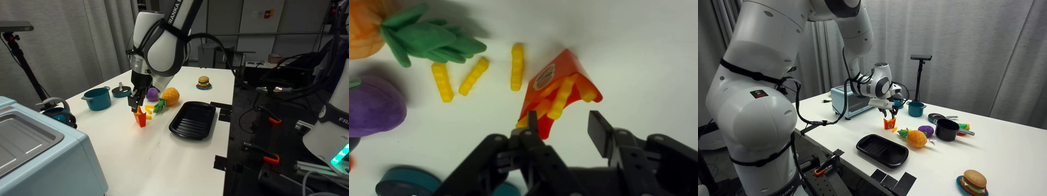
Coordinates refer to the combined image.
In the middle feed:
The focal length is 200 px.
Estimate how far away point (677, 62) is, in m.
0.219
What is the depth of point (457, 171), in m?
0.093
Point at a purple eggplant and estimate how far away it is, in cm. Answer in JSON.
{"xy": [374, 106], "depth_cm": 21.0}
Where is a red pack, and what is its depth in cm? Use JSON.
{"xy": [567, 64], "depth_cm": 18.5}
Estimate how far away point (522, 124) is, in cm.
17.8
